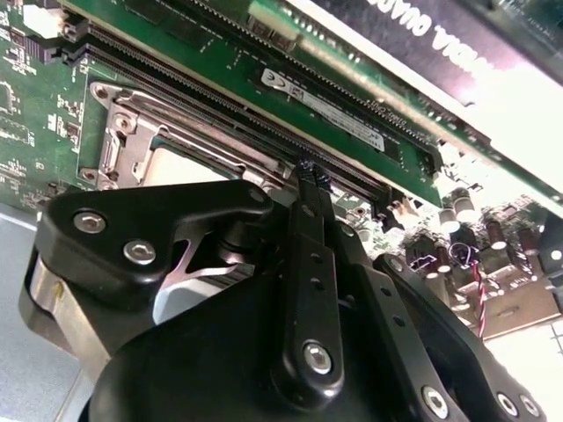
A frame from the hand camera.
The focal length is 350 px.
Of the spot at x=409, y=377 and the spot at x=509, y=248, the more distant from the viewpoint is the spot at x=509, y=248.
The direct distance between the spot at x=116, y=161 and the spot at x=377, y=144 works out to 11.8 centimeters.
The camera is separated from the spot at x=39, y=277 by 7.4 centimeters.
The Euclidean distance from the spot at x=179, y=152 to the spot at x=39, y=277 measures 8.7 centimeters.
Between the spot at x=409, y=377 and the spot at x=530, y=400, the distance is 3.7 centimeters.
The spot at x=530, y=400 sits 7.8 centimeters from the camera.
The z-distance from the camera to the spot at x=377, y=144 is 11.9 centimeters.
